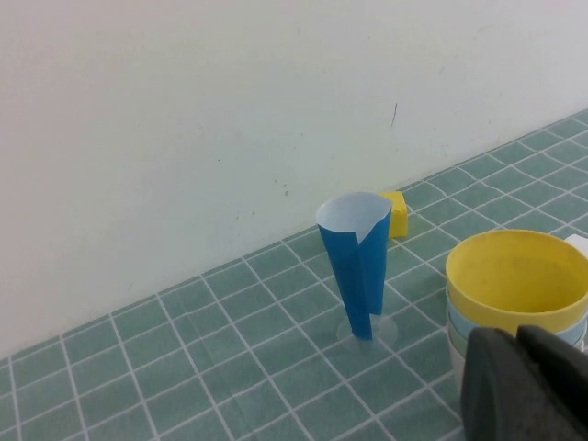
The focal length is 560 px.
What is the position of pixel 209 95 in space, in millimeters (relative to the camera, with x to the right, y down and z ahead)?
(-81, -122, 521)

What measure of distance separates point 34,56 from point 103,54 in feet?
0.17

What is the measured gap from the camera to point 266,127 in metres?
0.56

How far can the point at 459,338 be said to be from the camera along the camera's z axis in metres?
0.34

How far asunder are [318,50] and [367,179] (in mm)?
170

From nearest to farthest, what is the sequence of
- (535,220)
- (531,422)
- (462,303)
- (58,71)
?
(531,422) < (462,303) < (58,71) < (535,220)

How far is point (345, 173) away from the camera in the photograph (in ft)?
2.10

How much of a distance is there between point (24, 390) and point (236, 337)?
19.0 centimetres

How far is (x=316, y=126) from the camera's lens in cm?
59.3

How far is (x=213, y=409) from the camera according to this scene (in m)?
0.44

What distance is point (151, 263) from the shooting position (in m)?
0.57

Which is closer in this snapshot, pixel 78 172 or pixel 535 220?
pixel 78 172

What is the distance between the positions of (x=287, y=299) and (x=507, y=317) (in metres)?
0.27

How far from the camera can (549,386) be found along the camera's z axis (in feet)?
0.29

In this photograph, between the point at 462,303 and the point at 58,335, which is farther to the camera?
the point at 58,335

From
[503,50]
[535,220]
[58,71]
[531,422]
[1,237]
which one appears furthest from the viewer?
[503,50]

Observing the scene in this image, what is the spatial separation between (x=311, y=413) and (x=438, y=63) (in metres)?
0.41

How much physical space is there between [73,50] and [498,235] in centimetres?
35.2

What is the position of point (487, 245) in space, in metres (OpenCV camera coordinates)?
(0.120, 0.013, 0.352)

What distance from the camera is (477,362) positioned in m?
0.11

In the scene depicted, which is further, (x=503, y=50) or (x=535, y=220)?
(x=503, y=50)

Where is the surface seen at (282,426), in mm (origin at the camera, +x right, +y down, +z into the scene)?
(-11, 151, 419)

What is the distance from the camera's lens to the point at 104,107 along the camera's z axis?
0.48 metres
